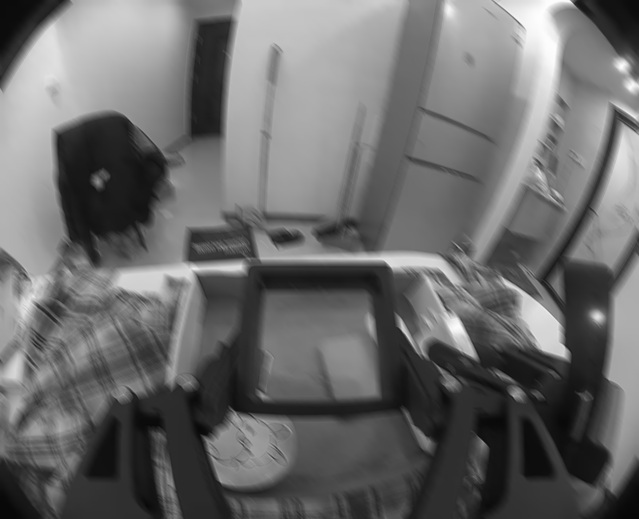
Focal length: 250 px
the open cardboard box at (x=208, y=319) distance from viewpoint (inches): 9
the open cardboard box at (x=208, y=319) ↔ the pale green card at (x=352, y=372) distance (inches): 6
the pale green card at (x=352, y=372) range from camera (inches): 8
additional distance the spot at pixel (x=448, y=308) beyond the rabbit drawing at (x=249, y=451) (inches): 7
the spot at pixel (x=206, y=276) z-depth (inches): 8
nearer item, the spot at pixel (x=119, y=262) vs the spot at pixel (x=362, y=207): spot at pixel (x=119, y=262)
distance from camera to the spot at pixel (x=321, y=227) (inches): 59
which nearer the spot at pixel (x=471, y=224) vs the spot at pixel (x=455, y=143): spot at pixel (x=455, y=143)
